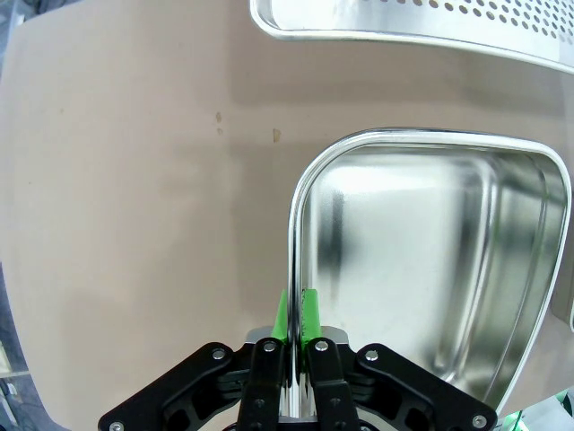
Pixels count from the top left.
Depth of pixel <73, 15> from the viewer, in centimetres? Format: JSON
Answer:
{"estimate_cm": 27.7}
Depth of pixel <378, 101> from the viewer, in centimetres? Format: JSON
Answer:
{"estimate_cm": 30.0}
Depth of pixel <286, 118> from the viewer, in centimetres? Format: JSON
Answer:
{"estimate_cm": 30.1}
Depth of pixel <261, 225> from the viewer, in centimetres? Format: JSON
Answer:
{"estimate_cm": 31.4}
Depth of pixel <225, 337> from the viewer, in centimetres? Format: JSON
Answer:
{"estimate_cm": 32.8}
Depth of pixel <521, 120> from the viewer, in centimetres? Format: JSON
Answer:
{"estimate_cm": 30.5}
